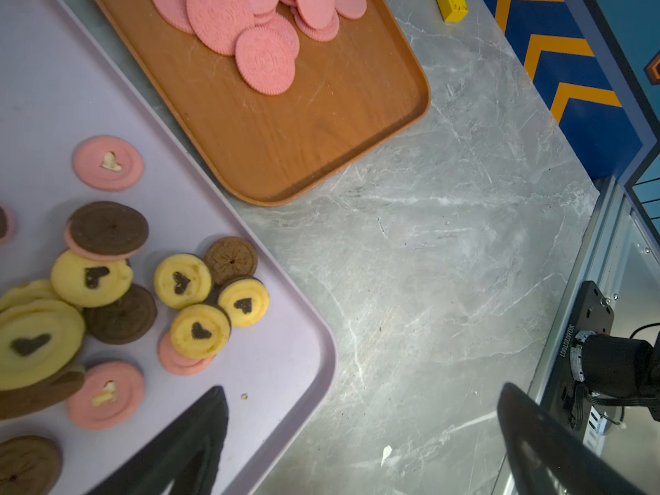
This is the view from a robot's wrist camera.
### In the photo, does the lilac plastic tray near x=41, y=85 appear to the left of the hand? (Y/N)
Y.

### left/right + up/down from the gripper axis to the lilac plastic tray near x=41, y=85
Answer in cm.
Left: 18.1 centimetres and up: 9.2 centimetres.

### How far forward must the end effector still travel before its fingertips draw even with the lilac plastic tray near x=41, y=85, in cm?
~11.3 centimetres.

